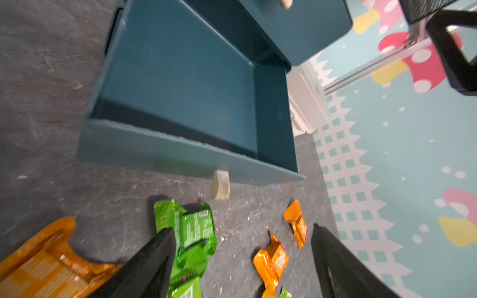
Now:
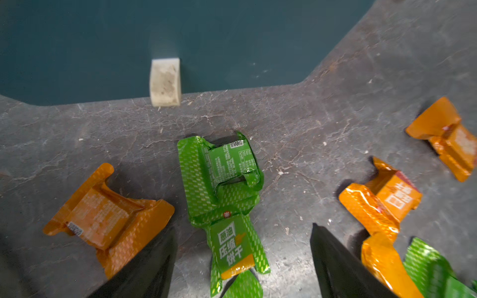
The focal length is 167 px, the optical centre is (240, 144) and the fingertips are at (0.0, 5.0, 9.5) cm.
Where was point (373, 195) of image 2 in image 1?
[270, 258]
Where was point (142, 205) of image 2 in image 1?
[104, 271]
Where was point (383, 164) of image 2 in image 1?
[274, 237]
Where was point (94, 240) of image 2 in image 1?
out of view
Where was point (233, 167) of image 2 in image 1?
[198, 233]
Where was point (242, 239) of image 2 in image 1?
out of view
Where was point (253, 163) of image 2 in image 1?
[212, 231]
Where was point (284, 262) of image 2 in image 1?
out of view
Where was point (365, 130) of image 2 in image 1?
[267, 212]
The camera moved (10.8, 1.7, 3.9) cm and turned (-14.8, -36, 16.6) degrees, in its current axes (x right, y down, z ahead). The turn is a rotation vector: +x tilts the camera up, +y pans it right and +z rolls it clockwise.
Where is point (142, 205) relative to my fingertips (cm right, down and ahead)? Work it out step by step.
In image 1: (104, 271)
Lens distortion: small
Corrected for the turn = (104, 271) rotated by (14.8, 36, -16.6) degrees = (260, 208)
Parallax in x = 260 − 142 = 118 px
Pixels from centre = 260 − 240 = 20 px
Depth = (focal length × move right − pixels from centre × move ahead) ÷ parallax = (167 × 10.8 − 20 × 3.9) ÷ 118 = (1803.6 − 78) ÷ 118 = 1725.6 ÷ 118 = 14.6 cm
Right of the camera ≈ -8.6 cm
Down from the camera ≈ 5.0 cm
Offset = (right, down, depth) − fingertips = (-8.6, 5.0, 14.6) − (0.0, 5.0, 9.5) = (-8.6, 0.0, 5.1) cm
Would the fingertips close on that exact spot? no
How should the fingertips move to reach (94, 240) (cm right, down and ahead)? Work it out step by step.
In image 1: out of view, so can't triangulate
Depth by eye ≈ 13.4 cm
Right of the camera ≈ -11.8 cm
Down from the camera ≈ 7.3 cm
Offset = (right, down, depth) − fingertips = (-11.8, 7.3, 13.4) − (0.0, 5.0, 9.5) = (-11.8, 2.3, 3.9) cm
Would the fingertips close on that exact spot? no
